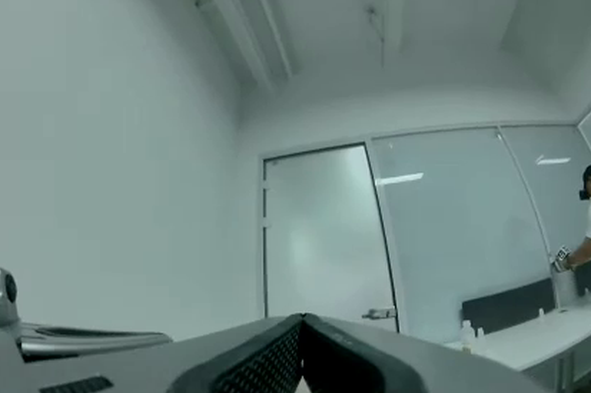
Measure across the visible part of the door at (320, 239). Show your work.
Actual size ≈ 85.7 cm
Opposite edges: (264, 243), (384, 236)
Apparent size = √((384 - 264)² + (243 - 236)²) = 120 px
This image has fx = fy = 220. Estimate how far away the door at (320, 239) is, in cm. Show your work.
Distance = focal length × actual size / apparent size = 220 × 85.7 / 120 = 157.1 cm
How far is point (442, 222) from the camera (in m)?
1.353
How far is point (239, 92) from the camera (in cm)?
210.7
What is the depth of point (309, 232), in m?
1.534
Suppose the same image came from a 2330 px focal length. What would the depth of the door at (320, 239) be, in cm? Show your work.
Distance = focal length × actual size / apparent size = 2330 × 85.7 / 120 = 1664.0 cm
